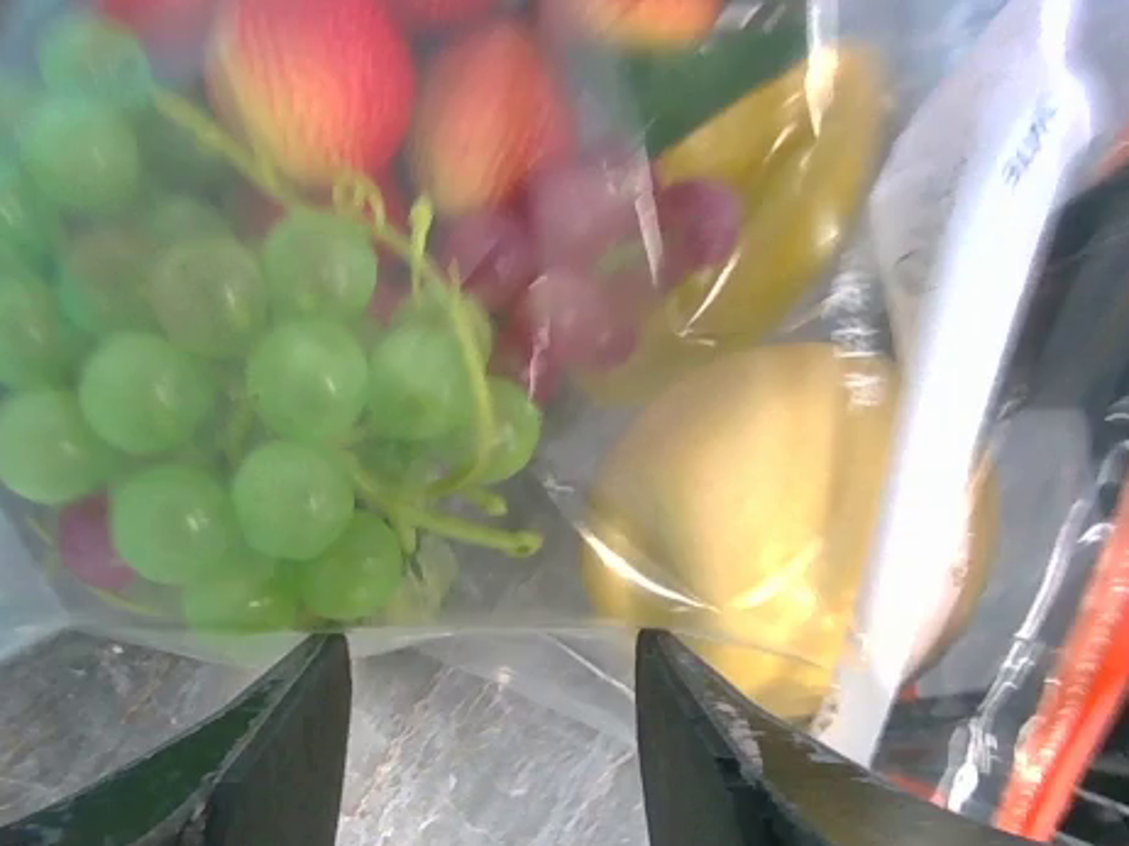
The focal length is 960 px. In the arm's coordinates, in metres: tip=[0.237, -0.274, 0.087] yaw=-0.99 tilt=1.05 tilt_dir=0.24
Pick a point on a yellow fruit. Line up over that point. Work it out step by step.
Yellow fruit: at (736, 497)
Spot straight below the gripper: (310, 633)
Offset right in the image ~ 0.040 m
Offset up in the image ~ 0.025 m
Image right, in the arm's axes = (cos(yaw), sin(yaw)) = (cos(-0.99), sin(-0.99)) = (0.549, -0.836)
Image up, in the arm's axes = (-sin(yaw), cos(yaw)) = (0.836, 0.549)
Move = offset right * image right + offset up * image up = 0.040 * (0.549, -0.836) + 0.025 * (0.836, 0.549) = (0.043, -0.020) m
Goal = tip + move = (0.237, -0.274) + (0.043, -0.020) = (0.280, -0.294) m
Distance to move = sqrt(0.043**2 + (-0.020)**2) = 0.047 m
Lined up before moving (within 0.02 m)? 0.047 >= 0.02, so no
